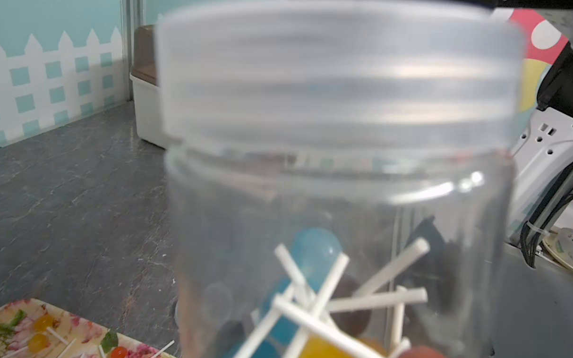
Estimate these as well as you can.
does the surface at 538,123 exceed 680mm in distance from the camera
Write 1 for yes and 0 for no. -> 0
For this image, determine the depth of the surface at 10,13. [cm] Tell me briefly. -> The surface at 10,13 appears at a camera distance of 58.6cm.
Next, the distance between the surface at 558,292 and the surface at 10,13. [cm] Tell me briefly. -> The 3D distance between the surface at 558,292 and the surface at 10,13 comes to 111.2cm.
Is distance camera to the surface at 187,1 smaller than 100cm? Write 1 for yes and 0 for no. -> 1
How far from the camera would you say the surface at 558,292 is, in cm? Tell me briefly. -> Relative to the camera, the surface at 558,292 sits at a depth of 58.0cm.
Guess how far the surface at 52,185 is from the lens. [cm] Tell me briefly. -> The range from the camera to the surface at 52,185 is 56.4cm.
